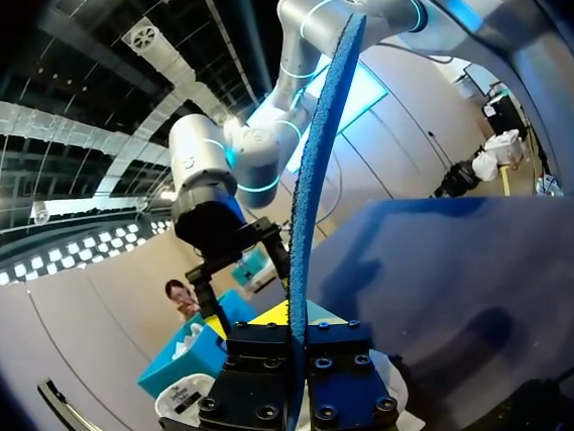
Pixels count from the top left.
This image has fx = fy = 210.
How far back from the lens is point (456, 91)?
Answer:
Approximately 62.8 in
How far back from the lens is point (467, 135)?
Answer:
Approximately 67.6 in
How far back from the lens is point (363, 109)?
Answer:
Approximately 56.7 in
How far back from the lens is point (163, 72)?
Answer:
Approximately 117.3 in
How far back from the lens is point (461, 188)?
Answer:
Approximately 63.4 in
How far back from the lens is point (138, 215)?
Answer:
Approximately 219.8 in
